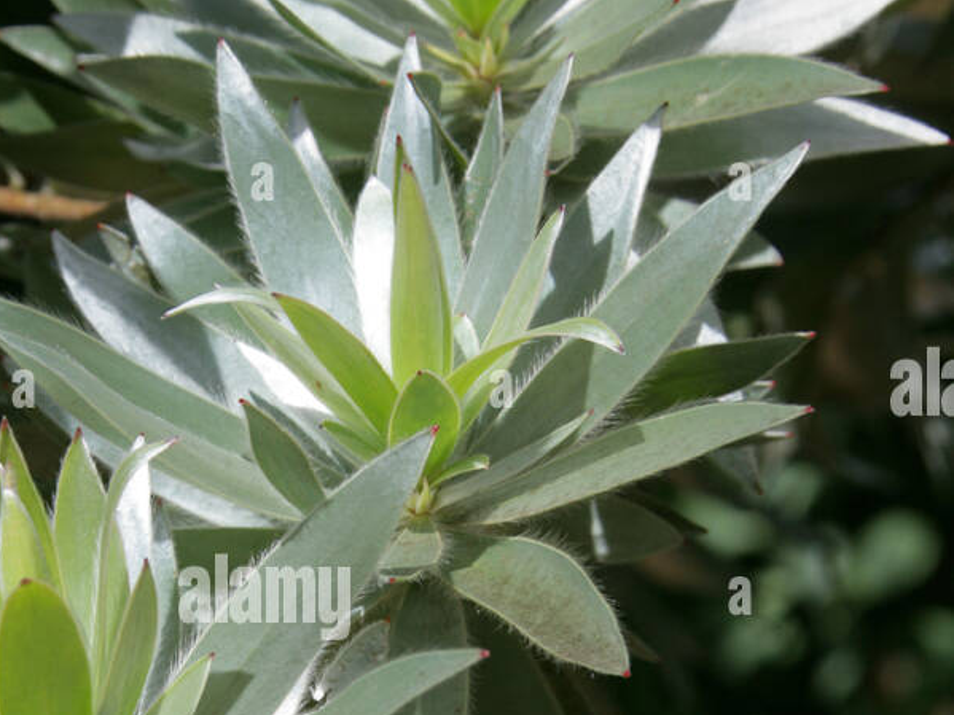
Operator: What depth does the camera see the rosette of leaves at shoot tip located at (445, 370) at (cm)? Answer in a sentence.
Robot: The rosette of leaves at shoot tip located at (445, 370) appears at a camera distance of 81.1 centimeters.
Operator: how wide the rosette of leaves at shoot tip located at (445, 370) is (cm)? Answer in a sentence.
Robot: For the rosette of leaves at shoot tip located at (445, 370), the width is 19.7 centimeters.
